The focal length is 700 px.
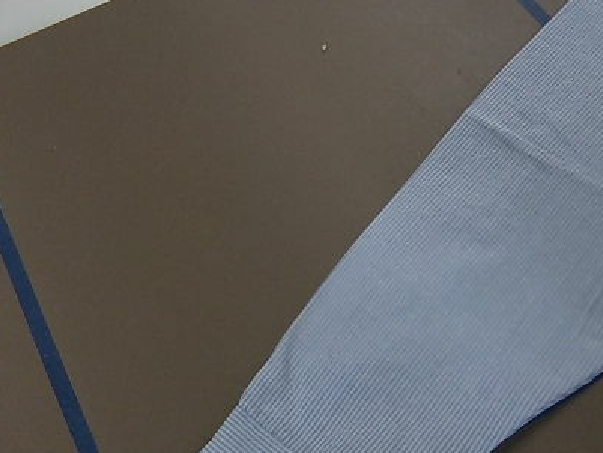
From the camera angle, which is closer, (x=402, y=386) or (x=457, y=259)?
(x=402, y=386)

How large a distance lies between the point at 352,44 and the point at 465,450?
11.29 inches

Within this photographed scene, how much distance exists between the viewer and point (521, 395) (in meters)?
0.38

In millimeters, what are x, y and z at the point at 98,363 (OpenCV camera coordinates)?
(-117, 79, 408)

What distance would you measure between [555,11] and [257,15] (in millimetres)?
219

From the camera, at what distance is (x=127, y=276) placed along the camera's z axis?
0.43 meters

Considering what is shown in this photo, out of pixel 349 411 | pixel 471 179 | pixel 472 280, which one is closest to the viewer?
pixel 349 411

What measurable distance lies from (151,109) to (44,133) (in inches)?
2.89

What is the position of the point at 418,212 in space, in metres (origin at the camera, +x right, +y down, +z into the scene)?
(0.074, -0.009, 0.437)

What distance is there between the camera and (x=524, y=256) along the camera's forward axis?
1.386 feet

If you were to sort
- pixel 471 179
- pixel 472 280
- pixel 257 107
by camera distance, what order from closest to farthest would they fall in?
pixel 472 280, pixel 471 179, pixel 257 107

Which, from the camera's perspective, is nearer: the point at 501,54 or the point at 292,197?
the point at 292,197

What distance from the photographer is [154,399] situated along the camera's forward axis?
0.40 meters

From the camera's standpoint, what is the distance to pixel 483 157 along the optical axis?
45.4 centimetres

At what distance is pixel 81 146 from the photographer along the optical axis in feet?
1.55

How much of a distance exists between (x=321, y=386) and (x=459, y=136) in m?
0.19

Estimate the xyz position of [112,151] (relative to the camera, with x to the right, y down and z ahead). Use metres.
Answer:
(-0.127, -0.050, 0.471)

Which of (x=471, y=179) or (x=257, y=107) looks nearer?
(x=471, y=179)

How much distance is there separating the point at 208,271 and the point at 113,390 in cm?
8.7

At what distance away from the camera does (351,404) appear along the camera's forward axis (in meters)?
0.39

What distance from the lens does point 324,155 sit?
0.46 metres

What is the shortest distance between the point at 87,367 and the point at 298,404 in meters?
0.12

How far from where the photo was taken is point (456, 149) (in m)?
0.46
